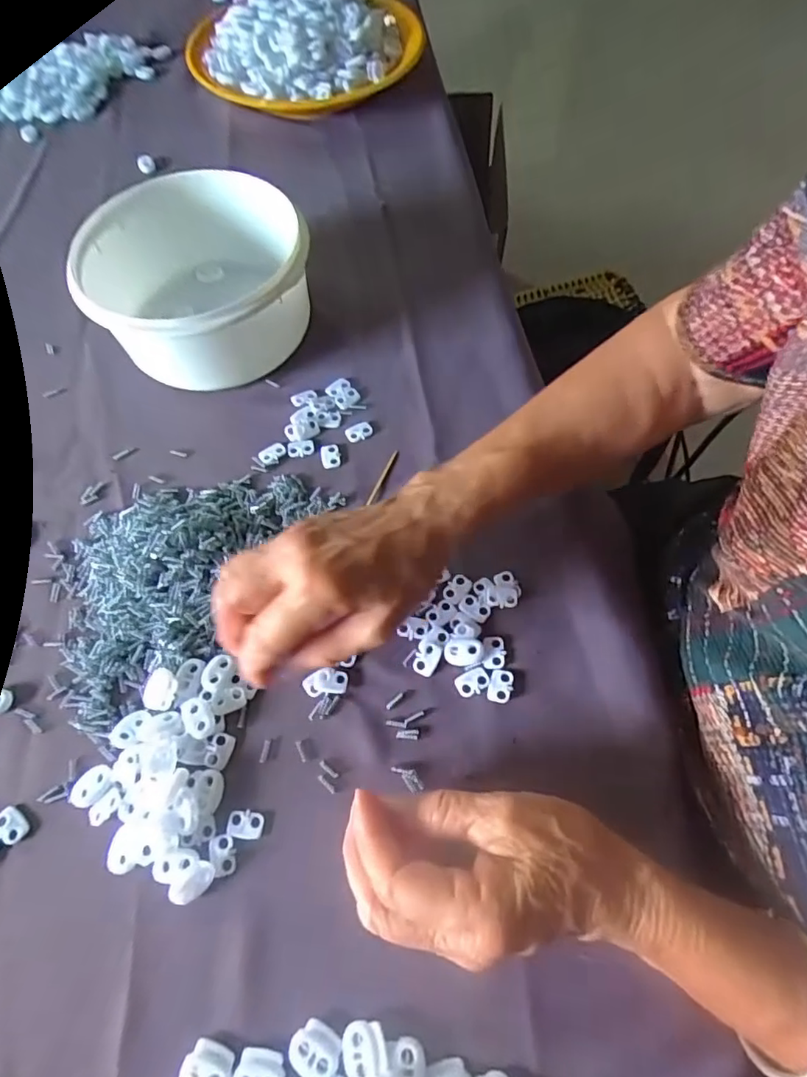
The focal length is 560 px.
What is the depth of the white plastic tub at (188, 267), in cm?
41.4
